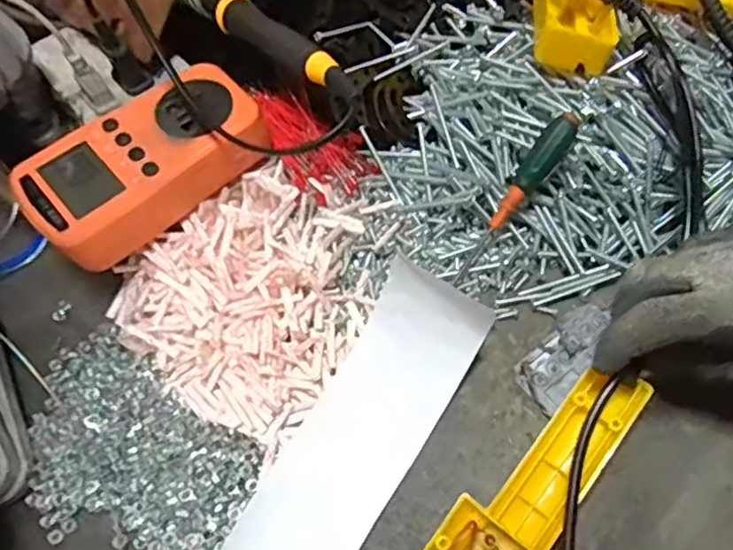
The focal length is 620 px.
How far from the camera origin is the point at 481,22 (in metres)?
0.412

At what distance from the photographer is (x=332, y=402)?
344mm

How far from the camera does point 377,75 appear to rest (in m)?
0.415

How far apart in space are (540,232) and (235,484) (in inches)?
8.67

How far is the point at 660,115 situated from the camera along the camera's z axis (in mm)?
353

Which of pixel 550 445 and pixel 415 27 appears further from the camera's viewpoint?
pixel 415 27

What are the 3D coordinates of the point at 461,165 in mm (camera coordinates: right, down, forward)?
(59, -67, 375)

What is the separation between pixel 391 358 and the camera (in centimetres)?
34.4

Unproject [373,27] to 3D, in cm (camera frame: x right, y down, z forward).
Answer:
(0.7, -16.9, 43.3)

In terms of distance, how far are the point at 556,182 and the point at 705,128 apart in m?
0.105

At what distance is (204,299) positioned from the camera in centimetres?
36.4

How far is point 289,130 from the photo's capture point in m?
0.396

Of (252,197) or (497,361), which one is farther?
(252,197)

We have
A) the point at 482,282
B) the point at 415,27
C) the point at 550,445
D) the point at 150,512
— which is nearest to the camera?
the point at 550,445

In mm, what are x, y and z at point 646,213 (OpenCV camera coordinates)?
(173, -38, 357)

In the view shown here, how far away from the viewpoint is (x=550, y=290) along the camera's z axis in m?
0.356

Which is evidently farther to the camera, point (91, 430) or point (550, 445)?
point (91, 430)

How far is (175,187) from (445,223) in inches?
5.97

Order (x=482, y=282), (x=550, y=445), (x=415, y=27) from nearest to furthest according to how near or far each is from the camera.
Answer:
(x=550, y=445)
(x=482, y=282)
(x=415, y=27)

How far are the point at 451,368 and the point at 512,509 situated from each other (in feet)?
0.262

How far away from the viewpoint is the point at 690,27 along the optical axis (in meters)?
0.375

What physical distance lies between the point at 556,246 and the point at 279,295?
0.541 ft

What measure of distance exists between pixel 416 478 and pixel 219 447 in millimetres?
104
